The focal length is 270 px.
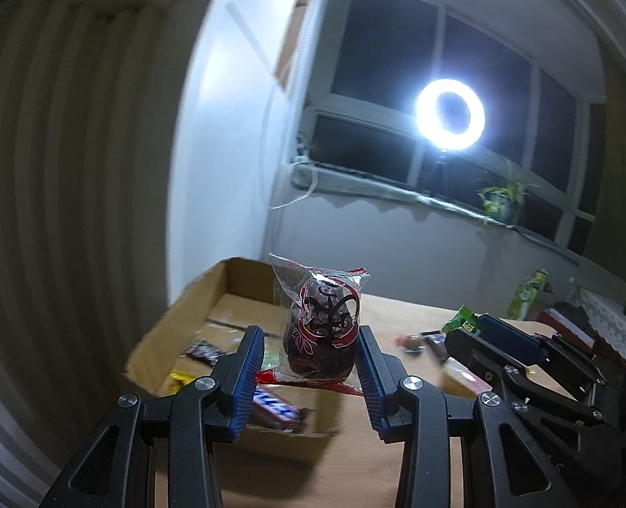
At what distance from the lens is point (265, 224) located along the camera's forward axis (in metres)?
0.764

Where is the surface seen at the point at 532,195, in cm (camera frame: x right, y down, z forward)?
(149.6, -40.9, 134.5)

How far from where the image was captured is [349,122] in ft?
4.436

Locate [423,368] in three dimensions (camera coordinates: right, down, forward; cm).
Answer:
(14.3, 14.6, 30.2)

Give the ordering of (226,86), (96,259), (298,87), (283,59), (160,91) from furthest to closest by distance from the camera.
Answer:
1. (298,87)
2. (283,59)
3. (226,86)
4. (96,259)
5. (160,91)

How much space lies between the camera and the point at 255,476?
0.143 m

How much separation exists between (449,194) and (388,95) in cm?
80.2

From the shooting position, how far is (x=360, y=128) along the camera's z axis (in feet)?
4.460

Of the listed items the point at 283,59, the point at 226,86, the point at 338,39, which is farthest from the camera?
the point at 338,39

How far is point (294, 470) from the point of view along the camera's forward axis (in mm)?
155

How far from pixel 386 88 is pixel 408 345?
141.2cm

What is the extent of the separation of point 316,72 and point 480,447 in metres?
1.578

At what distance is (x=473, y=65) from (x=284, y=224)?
1539 millimetres

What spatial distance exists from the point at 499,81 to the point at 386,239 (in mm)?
1445

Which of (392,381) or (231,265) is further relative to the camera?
(231,265)

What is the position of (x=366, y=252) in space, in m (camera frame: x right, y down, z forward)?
(0.173, -0.005, 0.859)

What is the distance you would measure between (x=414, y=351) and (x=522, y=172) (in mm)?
1718

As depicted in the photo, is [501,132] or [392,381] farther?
[501,132]

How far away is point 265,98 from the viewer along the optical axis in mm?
450

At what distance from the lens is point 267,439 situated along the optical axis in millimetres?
136

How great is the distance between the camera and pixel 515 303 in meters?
0.870

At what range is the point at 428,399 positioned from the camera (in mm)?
63

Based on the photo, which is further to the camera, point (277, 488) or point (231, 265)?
point (231, 265)
